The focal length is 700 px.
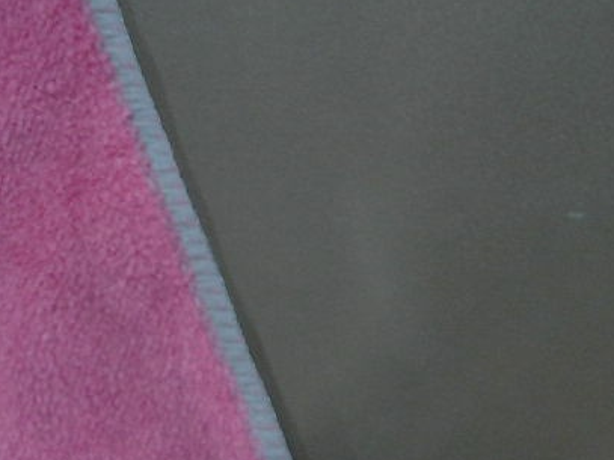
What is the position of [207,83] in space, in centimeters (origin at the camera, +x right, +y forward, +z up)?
(-2.2, 15.0, 3.2)

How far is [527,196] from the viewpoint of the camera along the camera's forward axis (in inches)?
5.74

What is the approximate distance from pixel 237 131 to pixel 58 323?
62 millimetres

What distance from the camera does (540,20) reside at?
0.460 ft

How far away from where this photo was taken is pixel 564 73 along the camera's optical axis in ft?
0.46

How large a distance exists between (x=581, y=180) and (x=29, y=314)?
125 mm

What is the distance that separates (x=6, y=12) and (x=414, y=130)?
3.73 inches

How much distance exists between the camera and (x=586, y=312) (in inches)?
5.83

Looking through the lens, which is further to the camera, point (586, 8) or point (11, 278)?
point (11, 278)

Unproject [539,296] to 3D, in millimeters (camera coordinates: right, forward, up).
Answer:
(47, 149, -13)

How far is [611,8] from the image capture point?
13.8 centimetres

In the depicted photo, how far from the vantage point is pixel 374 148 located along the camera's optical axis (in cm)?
14.8

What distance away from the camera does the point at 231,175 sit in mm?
153

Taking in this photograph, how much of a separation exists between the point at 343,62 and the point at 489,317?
6.1cm

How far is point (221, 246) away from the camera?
6.12 inches

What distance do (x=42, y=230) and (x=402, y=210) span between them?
3.22 inches

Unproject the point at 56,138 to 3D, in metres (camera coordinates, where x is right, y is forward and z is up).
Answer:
(-0.057, 0.155, 0.021)

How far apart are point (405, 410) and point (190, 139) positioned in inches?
2.98

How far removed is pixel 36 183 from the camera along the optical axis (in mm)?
157
